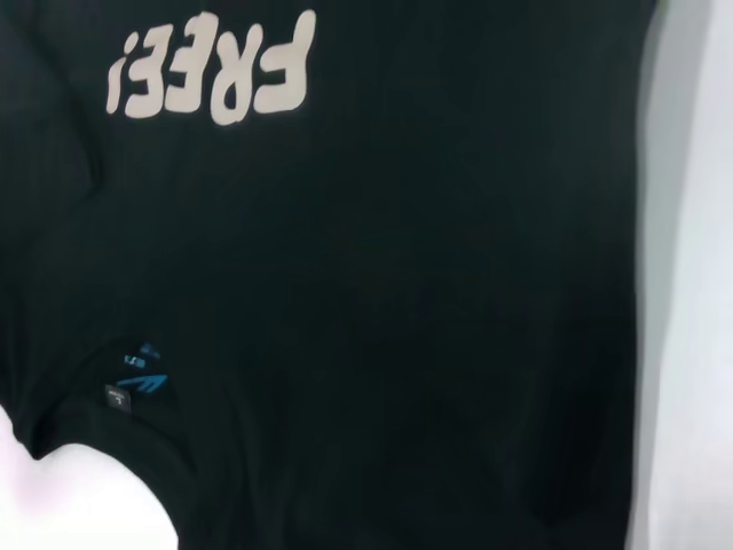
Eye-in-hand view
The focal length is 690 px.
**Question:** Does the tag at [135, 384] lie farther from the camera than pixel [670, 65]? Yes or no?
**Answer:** yes

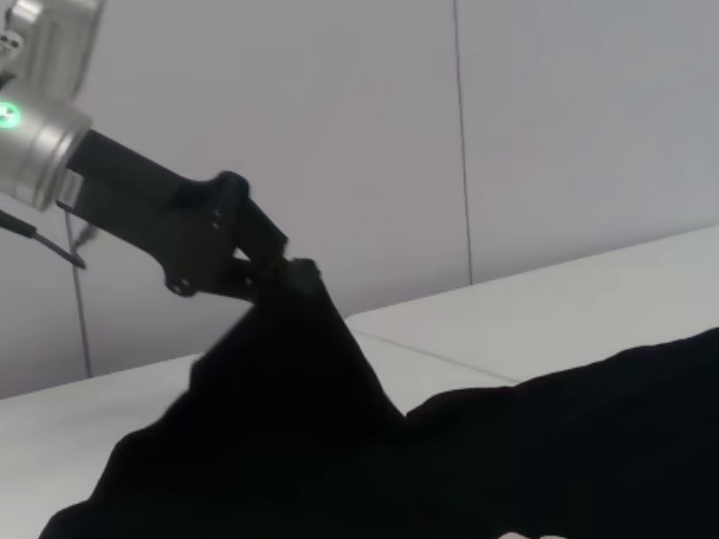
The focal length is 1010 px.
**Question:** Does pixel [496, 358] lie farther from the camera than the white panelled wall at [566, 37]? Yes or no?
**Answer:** no

